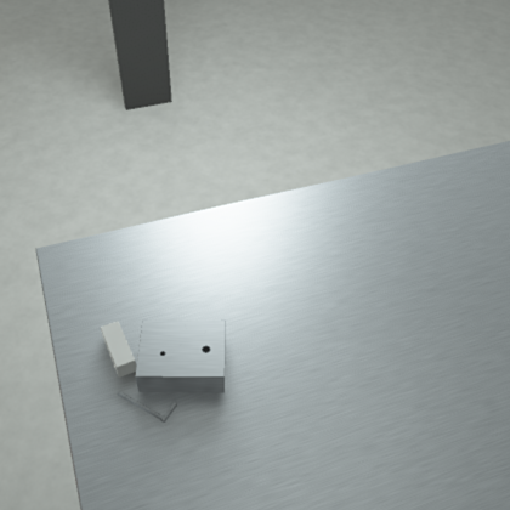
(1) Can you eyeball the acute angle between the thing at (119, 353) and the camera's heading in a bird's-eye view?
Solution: 29°
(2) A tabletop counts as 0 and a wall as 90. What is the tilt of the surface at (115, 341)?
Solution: 0°
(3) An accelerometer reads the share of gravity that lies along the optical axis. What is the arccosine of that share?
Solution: 44°
